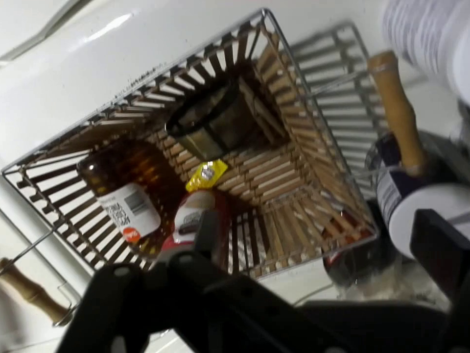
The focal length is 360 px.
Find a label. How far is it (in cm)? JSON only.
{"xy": [125, 204], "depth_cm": 41.4}
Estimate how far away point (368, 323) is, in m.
0.09
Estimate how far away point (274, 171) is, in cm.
45.9
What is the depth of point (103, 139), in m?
0.43
